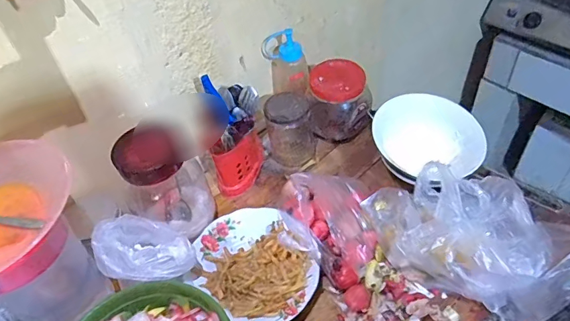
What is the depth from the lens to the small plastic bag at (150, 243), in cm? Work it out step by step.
Opposite edges: (91, 243), (195, 253)
True span across the line of sight ≈ 15.6 cm
Span in pixels = √((195 - 91)² + (253 - 243)²) = 104 px
Focal length ≈ 430 px
Distance from the camera = focal length · true span / span in pixels = 430 · 15.6 / 104 = 64.5 cm
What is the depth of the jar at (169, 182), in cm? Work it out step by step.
Opposite edges: (110, 157), (216, 210)
True span across the line of sight ≈ 19.5 cm
Span in pixels = √((216 - 110)² + (210 - 157)²) = 119 px
Distance from the camera = focal length · true span / span in pixels = 430 · 19.5 / 119 = 70.5 cm
